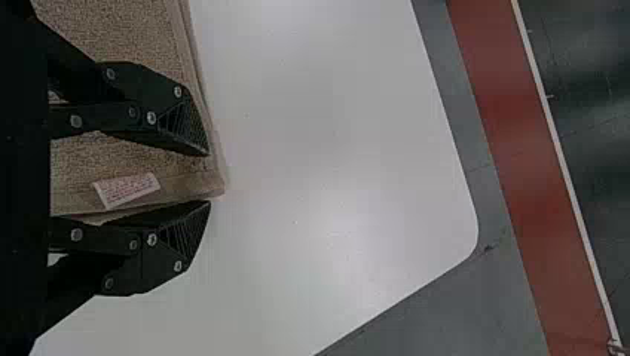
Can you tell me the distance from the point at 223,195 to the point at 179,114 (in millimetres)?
72

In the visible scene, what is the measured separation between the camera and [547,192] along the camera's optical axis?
214.0cm

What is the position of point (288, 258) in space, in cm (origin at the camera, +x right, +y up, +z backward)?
(-2.3, -6.0, -23.7)

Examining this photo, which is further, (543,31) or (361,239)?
(543,31)

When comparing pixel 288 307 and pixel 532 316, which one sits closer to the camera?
pixel 288 307

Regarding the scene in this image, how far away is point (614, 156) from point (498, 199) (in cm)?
202.7

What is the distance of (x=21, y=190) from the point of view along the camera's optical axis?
0.324 feet

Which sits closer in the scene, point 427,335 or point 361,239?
point 361,239

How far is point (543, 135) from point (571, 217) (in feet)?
2.007

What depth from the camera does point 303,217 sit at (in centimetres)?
24.9

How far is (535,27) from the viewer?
8.283 ft

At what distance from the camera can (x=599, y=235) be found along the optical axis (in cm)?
244.8

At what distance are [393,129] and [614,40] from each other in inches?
185.90

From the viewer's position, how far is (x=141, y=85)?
0.466 ft

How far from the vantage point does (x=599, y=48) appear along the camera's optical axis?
3225 millimetres

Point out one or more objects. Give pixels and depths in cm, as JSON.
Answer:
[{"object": "small white label", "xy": [127, 190], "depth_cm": 17.1}]

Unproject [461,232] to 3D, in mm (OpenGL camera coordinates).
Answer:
(150, -59, -341)

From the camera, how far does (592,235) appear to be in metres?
2.376
